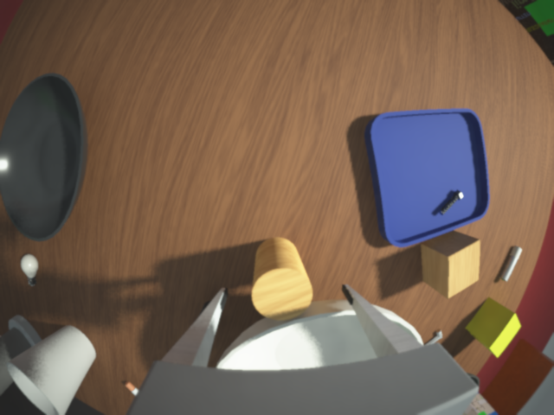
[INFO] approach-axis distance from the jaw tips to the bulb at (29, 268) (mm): 22
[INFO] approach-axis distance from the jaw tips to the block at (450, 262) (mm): 5
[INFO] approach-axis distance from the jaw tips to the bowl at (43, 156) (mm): 40
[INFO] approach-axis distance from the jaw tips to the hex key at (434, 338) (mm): 45
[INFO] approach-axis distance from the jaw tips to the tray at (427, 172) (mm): 47
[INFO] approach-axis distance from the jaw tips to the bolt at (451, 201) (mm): 41
